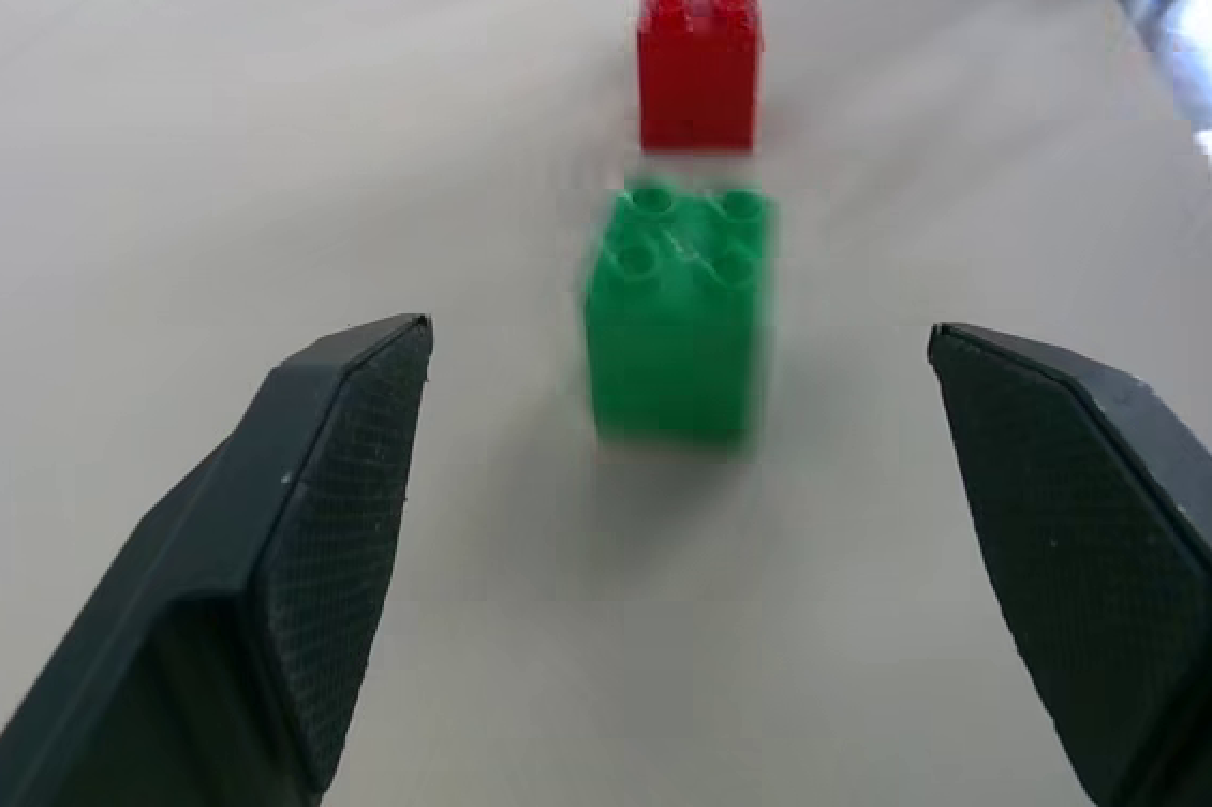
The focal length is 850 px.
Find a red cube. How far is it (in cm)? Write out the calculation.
Location: (700, 59)
Endpoints: (638, 60), (760, 60)
Size in the image = 760 - 638 = 122 px
True size ≈ 3.3 cm
Distance from the camera = focal length · true size / size in the image = 850 · 3.3 / 122 = 23.0 cm
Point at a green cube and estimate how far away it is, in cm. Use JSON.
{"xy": [678, 316], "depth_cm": 14.4}
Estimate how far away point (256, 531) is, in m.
0.060
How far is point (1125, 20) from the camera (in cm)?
28.7
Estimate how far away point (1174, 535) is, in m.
0.062
